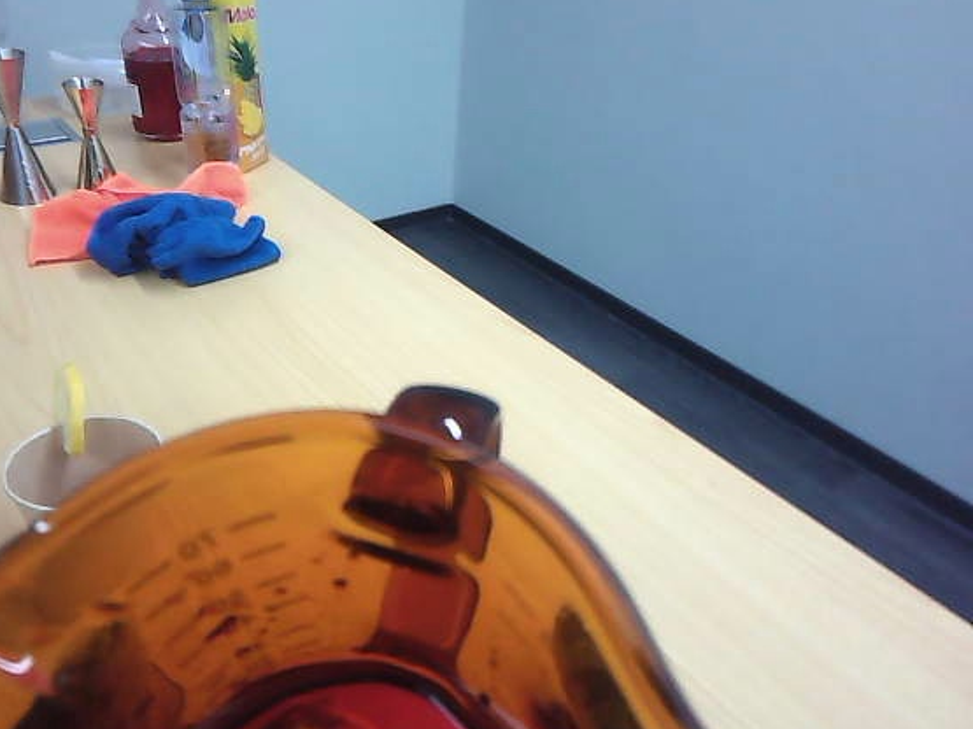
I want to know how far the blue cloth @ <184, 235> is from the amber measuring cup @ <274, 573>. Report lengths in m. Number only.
0.695
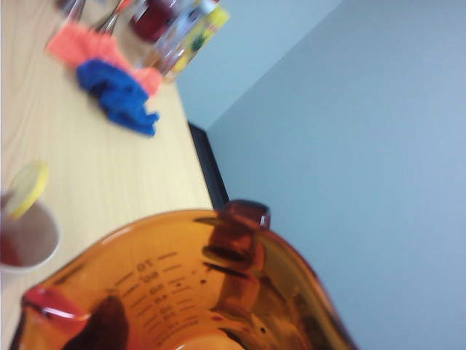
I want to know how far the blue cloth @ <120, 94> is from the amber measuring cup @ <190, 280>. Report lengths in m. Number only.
0.571
